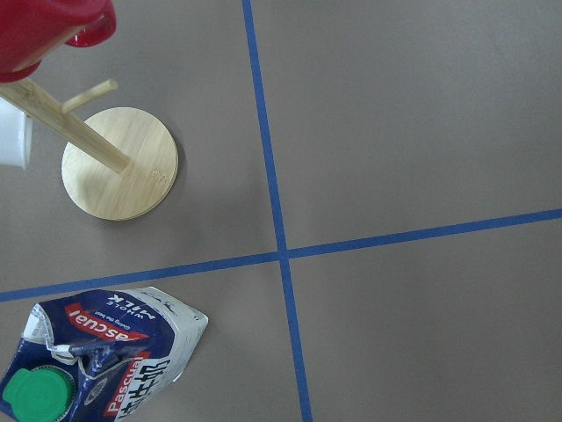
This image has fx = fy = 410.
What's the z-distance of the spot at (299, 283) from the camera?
Approximately 42.8 centimeters.

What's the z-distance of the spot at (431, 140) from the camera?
Approximately 45.0 centimeters.

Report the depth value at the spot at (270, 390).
Approximately 41.1 centimeters.

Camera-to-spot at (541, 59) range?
Approximately 46.2 centimeters.

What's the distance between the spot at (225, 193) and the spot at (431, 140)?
Approximately 23.5 centimeters.

